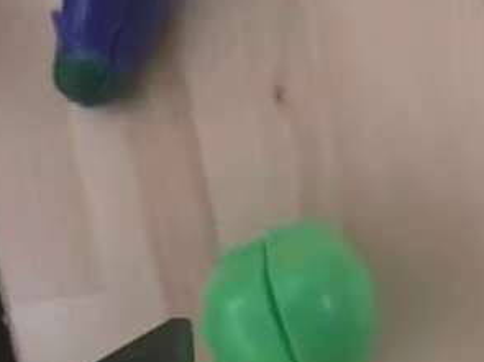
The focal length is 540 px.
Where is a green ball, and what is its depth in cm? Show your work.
Pixel: (291, 294)
Endpoints: (210, 279), (371, 345)
Span in the image = √((371 − 210)² + (345 − 279)²) = 174 px
Real span ≈ 4.7 cm
Depth = focal length × real span / span in the image = 540 × 4.7 / 174 = 14.6 cm
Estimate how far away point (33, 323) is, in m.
0.216
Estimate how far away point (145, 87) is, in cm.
18.8
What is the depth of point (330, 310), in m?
0.134
